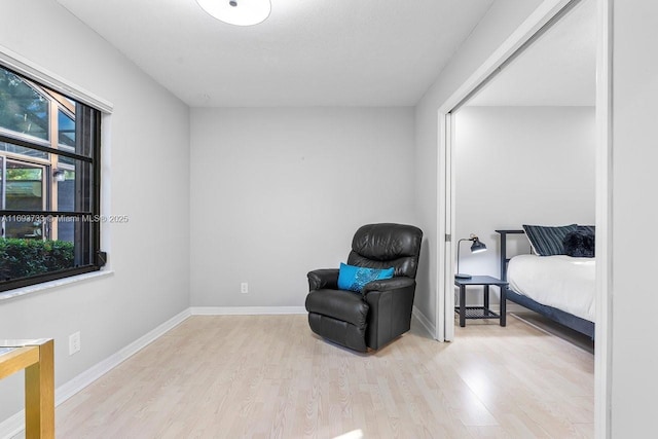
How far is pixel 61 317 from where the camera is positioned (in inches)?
87.1

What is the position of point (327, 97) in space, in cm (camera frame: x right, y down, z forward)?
(-2, -137, 389)

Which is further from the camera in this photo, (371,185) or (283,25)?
(371,185)

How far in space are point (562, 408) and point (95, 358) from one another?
3.15 metres

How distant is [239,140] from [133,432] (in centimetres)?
316

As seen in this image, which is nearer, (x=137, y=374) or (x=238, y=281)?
(x=137, y=374)

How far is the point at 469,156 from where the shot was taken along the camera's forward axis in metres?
4.37

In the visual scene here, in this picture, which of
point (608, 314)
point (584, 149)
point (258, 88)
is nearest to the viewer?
point (608, 314)

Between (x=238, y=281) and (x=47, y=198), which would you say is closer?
(x=47, y=198)

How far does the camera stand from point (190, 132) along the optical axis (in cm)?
423

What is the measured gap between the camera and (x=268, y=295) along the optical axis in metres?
4.21

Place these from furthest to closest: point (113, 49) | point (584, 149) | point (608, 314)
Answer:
point (584, 149) > point (113, 49) > point (608, 314)

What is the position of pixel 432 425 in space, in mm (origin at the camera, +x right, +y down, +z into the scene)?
(578, 1151, 1946)

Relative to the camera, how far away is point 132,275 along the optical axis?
302 centimetres

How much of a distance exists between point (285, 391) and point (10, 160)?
217 cm

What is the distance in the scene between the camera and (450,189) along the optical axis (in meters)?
3.26

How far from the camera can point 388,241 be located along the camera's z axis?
3582 mm

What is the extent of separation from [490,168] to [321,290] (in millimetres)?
2694

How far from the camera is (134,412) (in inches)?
81.1

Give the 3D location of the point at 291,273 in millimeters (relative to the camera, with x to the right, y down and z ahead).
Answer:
(-456, 662, 4223)

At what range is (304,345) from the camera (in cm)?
316

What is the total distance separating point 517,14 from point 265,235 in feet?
10.6

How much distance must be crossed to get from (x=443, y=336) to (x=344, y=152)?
2.32m
